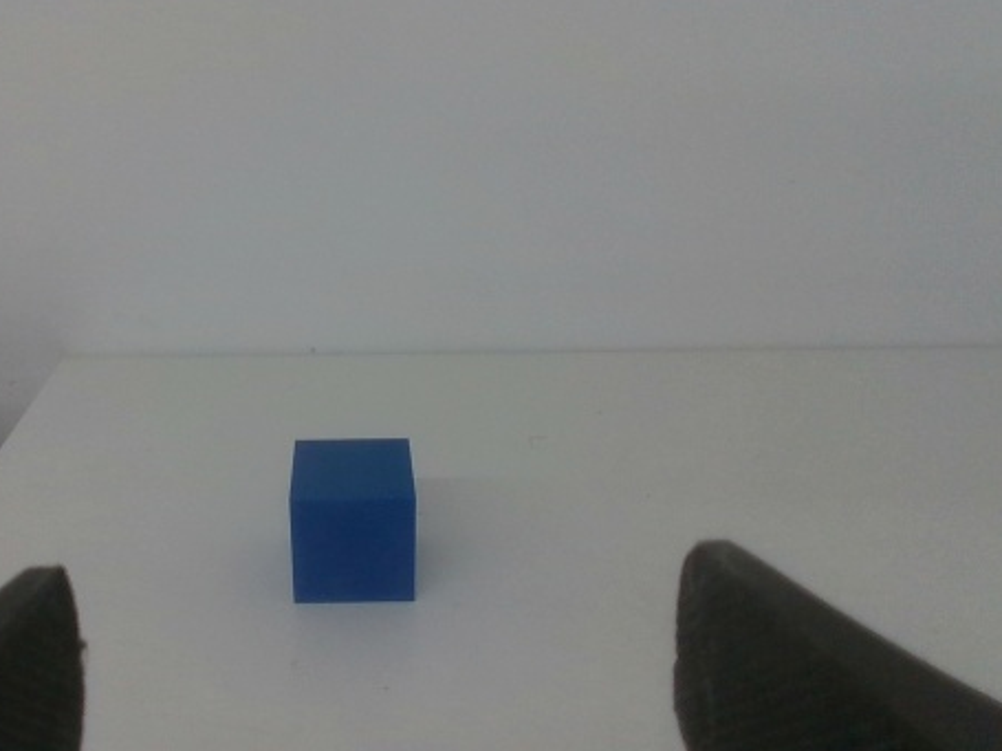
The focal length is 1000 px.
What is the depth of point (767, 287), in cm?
63.3
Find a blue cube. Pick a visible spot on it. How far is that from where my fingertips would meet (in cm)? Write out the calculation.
Where the fingertips would meet: pixel (387, 631), depth ≈ 11.9 cm
Blue cube: pixel (351, 474), depth ≈ 41.6 cm
Forward = object depth − fingertip depth = 41.6 − 11.9 = 29.7 cm
Right of the fingertips ≈ -0.5 cm
Down from the fingertips ≈ 1.2 cm
Distance = √(forward² + right² + down²) = √(29.7² + (-0.5)² + 1.2²) = 29.7 cm
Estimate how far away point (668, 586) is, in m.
0.428
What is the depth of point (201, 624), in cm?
41.4
